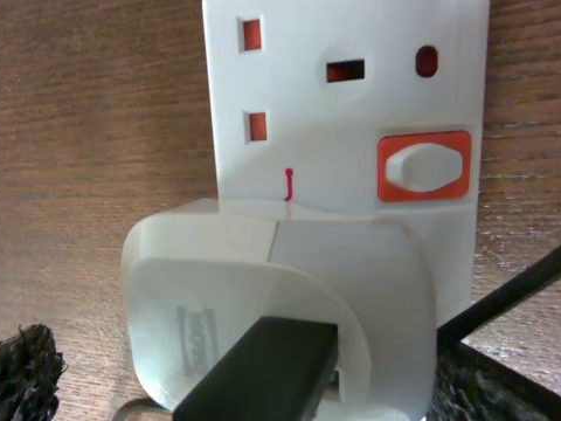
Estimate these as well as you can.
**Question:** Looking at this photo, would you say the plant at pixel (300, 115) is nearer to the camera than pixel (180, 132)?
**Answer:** I can't see the plant here.

**Question:** Report the depth value at pixel (347, 137). I need it in cm. Round it.
**Answer:** I'd say 9 cm.

**Question:** Compute the depth of pixel (203, 371) in camera coordinates. I need it in cm. Round it.
**Answer:** Depth: 8 cm.

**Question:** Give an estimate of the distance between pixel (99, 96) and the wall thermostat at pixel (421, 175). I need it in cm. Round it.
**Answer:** There isn't a wall thermostat in this view.

